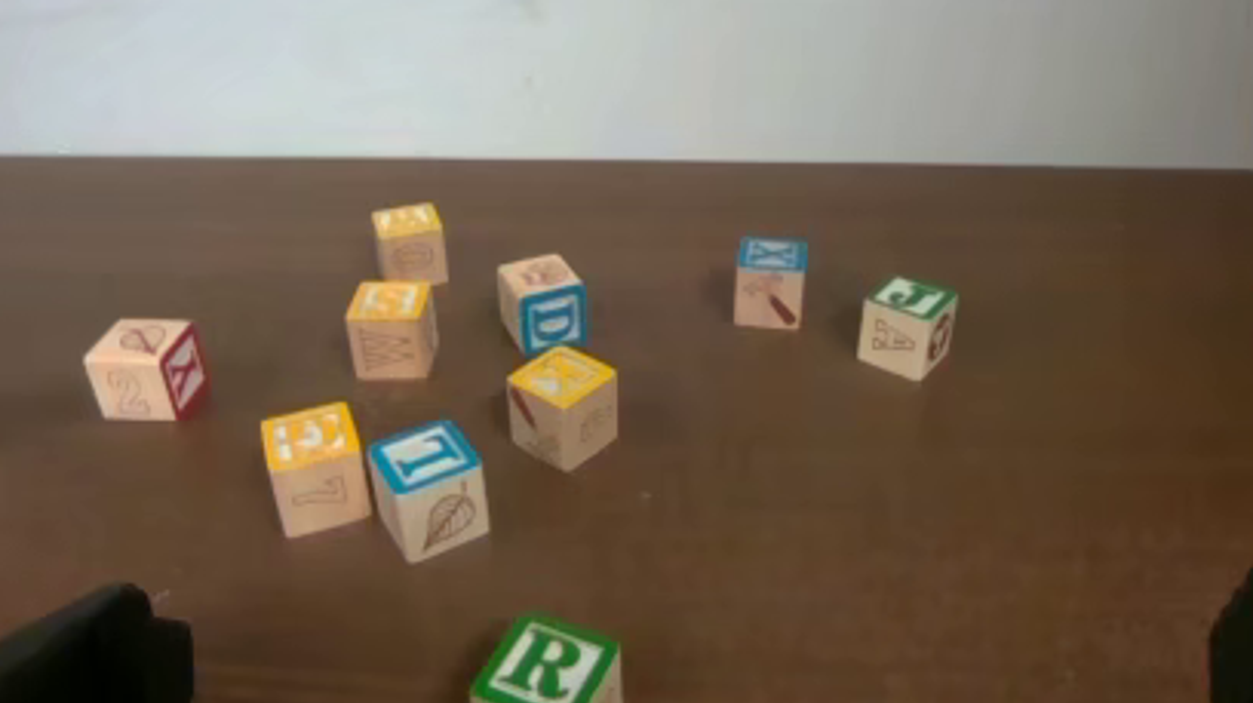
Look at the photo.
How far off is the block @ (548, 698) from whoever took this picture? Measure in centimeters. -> About 25.1 centimeters from the camera.
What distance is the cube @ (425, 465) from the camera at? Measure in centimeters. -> It's roughly 32.9 centimeters from the lens.
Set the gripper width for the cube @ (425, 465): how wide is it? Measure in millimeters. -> My estimate is 35 millimeters.
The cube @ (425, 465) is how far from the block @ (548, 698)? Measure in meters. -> The distance is about 0.102 meters.
